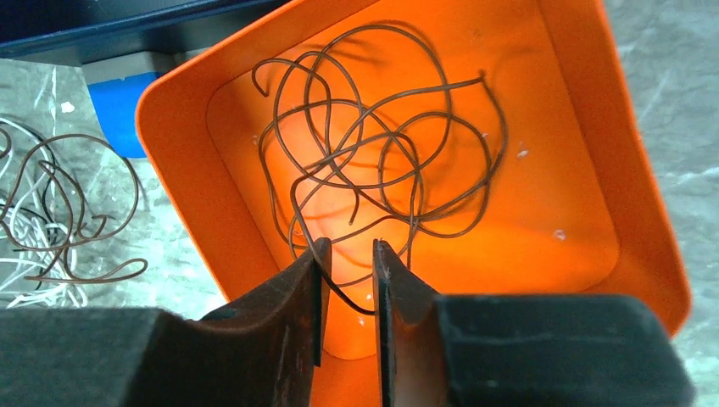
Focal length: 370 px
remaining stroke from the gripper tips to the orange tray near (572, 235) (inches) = 1.2
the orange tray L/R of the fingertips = right
